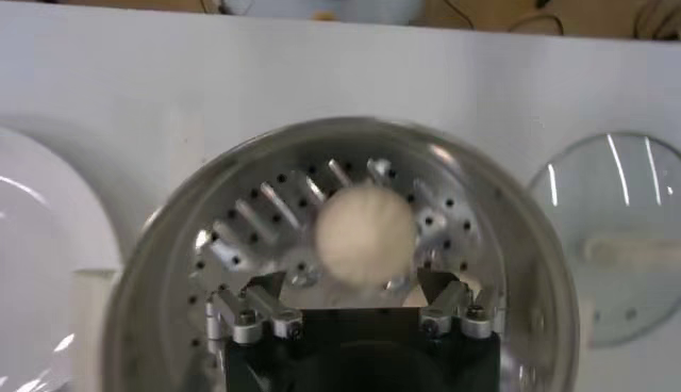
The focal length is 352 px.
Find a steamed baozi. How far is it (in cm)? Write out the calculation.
Location: (365, 234)
Edges: (365, 183), (365, 286)
Size in the image = 286 - 183 = 103 px
Actual size ≈ 7.4 cm
Distance from the camera = focal length · actual size / size in the image = 352 · 7.4 / 103 = 25.3 cm
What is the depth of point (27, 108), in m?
0.373
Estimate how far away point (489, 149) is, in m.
0.441
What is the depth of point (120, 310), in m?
0.200
